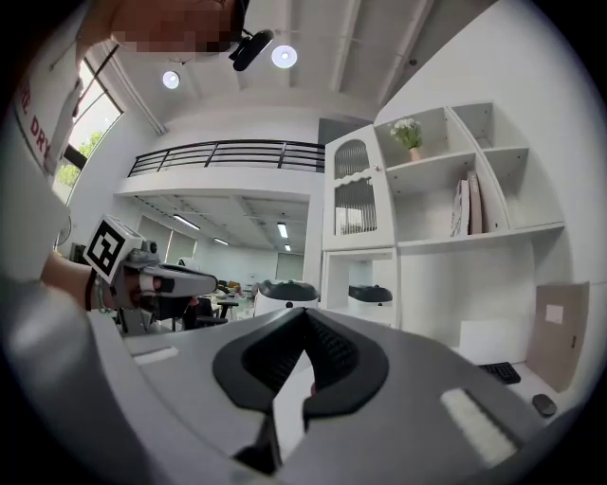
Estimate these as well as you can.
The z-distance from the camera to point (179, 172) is 2.1 m.
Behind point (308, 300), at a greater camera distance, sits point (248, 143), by 1.4 m.
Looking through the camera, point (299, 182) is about 2.2 m away.
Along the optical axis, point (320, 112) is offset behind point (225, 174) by 0.7 m.
